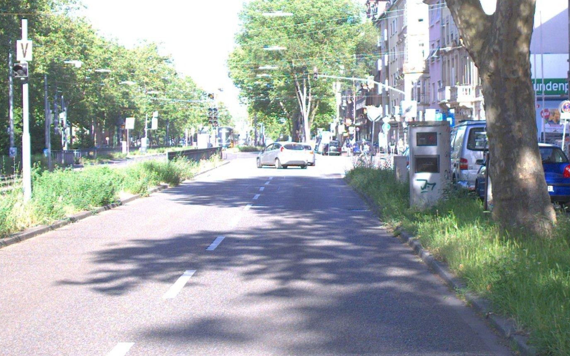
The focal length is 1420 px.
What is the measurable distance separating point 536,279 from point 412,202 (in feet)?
54.0

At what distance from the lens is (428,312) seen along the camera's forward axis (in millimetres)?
12833

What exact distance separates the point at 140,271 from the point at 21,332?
542 centimetres

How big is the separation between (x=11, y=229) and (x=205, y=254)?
2818 mm

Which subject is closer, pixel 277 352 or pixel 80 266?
pixel 277 352

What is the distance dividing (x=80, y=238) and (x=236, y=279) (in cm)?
692

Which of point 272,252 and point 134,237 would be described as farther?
point 134,237

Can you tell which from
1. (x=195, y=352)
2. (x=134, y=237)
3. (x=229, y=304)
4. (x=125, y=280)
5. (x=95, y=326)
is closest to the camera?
(x=195, y=352)

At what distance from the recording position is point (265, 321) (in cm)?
1224

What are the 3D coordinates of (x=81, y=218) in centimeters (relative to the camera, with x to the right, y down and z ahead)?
(-352, 71, 2474)

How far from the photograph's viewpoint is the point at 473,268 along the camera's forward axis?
15.0 metres

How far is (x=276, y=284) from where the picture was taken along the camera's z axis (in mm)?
15420

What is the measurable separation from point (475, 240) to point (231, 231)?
8.04 m

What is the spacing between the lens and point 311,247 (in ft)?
68.9

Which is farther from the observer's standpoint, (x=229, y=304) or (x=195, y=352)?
(x=229, y=304)

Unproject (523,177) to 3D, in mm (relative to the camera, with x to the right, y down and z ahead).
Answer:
(2833, -4, 16832)

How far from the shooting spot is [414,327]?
11.8 meters

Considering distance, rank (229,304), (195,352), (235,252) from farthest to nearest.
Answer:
(235,252), (229,304), (195,352)

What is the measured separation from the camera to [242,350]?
1058cm

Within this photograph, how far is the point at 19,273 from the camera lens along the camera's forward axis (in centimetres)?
1657

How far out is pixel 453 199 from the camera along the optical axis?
88.5 ft

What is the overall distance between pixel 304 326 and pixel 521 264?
11.6 ft

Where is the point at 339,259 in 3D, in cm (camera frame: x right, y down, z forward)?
(72, 107, 1872)
